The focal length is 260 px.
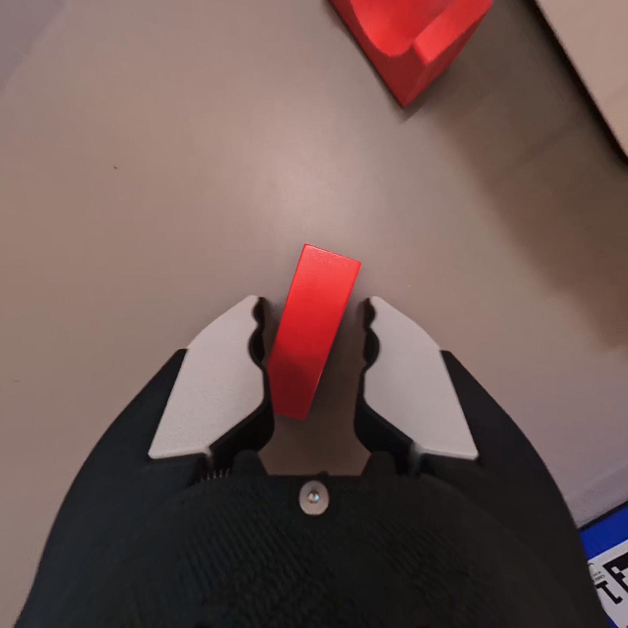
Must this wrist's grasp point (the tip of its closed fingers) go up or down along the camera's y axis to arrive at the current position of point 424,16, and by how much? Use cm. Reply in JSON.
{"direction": "up", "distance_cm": 11.6}

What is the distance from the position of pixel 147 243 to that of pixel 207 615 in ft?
0.488

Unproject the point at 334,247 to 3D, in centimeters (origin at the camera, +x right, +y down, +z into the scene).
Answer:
(1.1, -3.5, 14.0)

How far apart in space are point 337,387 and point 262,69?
0.166 m

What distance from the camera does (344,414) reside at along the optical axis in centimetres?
16.0

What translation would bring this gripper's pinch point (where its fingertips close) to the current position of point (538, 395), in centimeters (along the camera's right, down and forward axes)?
(13.4, 5.7, 1.3)

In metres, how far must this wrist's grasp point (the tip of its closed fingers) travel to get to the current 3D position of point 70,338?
0.140

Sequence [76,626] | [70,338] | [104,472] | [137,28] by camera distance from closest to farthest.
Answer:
[76,626]
[104,472]
[137,28]
[70,338]

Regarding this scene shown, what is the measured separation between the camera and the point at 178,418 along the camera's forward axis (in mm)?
69

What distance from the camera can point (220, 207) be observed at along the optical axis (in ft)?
0.447

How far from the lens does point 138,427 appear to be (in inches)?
2.61

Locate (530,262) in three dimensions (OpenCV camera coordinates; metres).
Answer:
(0.117, -0.028, 0.142)

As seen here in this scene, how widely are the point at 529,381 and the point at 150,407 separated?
0.630 feet

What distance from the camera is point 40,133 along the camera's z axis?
0.128 m

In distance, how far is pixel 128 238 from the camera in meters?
0.139

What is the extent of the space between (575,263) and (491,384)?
0.260 ft

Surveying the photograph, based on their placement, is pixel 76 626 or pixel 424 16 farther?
pixel 424 16

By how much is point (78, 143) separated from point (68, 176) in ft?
0.056

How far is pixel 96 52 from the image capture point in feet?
0.399

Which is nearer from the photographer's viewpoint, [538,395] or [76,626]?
[76,626]

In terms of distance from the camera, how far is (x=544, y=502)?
5.3cm

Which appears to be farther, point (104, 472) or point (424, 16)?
point (424, 16)

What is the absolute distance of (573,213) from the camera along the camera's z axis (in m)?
0.137

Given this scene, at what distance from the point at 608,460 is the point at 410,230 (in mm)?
194

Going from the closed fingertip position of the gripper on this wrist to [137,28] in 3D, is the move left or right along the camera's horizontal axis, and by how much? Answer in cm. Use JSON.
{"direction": "left", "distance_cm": 8.1}

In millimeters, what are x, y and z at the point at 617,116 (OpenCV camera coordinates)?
(143, -93, 124)

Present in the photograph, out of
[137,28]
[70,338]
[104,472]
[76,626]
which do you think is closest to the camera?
[76,626]
